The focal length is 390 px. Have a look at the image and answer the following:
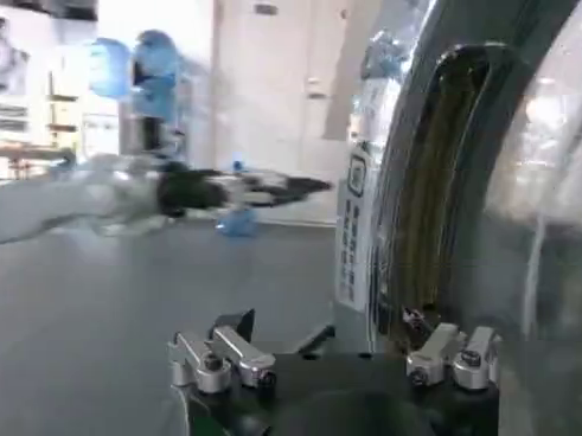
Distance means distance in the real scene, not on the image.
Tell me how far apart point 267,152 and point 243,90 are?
524 millimetres

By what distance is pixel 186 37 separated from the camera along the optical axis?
10.041ft

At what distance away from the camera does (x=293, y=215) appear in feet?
11.157

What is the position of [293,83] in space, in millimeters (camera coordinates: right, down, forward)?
(22, -1085, 3141)

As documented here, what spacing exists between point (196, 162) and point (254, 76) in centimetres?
84.8

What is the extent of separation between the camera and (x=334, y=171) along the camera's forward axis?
3.261m

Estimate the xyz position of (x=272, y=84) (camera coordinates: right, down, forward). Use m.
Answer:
(-0.150, -1.075, 3.148)

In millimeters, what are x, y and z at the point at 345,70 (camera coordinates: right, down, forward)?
(192, -515, 1349)

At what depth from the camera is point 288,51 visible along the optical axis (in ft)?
10.141

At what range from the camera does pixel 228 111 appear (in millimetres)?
3188

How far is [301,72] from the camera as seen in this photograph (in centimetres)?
312.1

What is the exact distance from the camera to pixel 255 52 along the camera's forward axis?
3100mm

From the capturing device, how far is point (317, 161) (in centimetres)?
325.7

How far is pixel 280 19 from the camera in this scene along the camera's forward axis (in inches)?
119.95

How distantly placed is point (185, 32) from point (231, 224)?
154.6 centimetres
